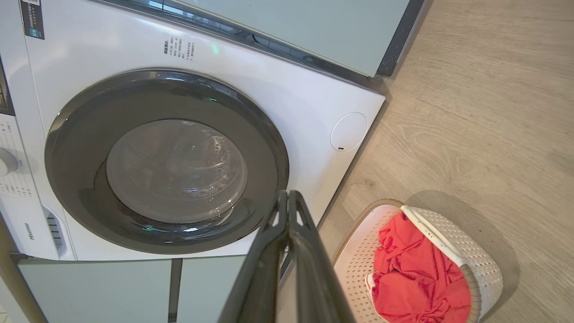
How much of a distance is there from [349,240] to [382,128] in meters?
0.304

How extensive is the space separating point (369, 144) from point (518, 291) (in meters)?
0.410

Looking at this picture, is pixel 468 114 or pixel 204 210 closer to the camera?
pixel 468 114

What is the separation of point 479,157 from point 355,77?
0.306 m

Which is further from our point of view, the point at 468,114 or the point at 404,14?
the point at 404,14

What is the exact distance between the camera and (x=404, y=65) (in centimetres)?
54.6

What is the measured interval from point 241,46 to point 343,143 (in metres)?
0.343

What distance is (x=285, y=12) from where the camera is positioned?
15.93 inches

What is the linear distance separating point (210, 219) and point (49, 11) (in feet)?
1.643

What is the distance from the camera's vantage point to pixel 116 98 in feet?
1.214

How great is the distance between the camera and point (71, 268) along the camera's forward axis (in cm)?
55.7

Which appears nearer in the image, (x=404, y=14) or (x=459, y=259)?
(x=459, y=259)

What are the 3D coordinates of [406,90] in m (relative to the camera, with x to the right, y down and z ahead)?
(0.292, -0.167, 0.532)

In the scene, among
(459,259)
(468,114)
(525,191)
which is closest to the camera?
(459,259)

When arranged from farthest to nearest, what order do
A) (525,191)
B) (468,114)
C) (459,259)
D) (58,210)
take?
(58,210), (468,114), (525,191), (459,259)

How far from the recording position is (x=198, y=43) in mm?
377

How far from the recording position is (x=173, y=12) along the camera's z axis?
36.2cm

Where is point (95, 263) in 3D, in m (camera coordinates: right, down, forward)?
(-0.508, 0.277, 0.570)

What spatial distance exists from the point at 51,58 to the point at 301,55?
16.63 inches

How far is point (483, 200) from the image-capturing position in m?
0.365

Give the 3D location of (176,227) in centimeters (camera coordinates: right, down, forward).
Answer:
(-28.4, 17.6, 57.4)

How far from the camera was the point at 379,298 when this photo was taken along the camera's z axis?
0.446 meters

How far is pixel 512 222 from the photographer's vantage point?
324 mm
